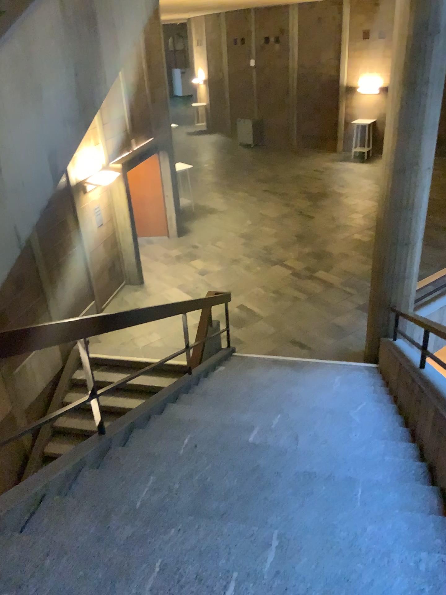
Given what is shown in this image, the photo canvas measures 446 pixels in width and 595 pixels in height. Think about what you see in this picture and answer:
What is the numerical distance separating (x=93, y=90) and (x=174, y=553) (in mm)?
2709

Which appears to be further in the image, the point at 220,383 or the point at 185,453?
the point at 220,383

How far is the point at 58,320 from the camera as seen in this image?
2484 mm

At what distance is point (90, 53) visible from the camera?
313 centimetres

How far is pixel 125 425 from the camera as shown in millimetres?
3393

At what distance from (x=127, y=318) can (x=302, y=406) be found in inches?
73.5

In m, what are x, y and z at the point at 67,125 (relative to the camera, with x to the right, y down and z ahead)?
(-0.90, -0.96, 2.86)

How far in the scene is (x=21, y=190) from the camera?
8.06 feet

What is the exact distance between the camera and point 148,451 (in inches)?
121

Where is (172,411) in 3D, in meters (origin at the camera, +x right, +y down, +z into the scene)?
(-0.40, 0.97, 3.96)

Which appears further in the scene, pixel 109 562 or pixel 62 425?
pixel 62 425

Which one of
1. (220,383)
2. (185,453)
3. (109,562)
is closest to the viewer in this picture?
(109,562)

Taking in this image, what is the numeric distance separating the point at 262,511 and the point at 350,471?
76 cm

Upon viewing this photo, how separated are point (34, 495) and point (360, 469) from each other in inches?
70.7

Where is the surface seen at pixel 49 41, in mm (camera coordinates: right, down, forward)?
(-920, -1322, 2617)

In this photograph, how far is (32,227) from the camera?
2574 mm

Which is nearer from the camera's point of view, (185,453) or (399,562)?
(399,562)

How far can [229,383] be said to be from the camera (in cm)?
489

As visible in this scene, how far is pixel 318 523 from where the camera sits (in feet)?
7.39

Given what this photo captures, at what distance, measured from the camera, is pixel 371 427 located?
3.71m

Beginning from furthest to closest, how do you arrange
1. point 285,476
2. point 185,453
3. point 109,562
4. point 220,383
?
point 220,383 > point 185,453 > point 285,476 > point 109,562

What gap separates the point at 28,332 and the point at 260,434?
186 cm

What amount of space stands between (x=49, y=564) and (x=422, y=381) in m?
2.70
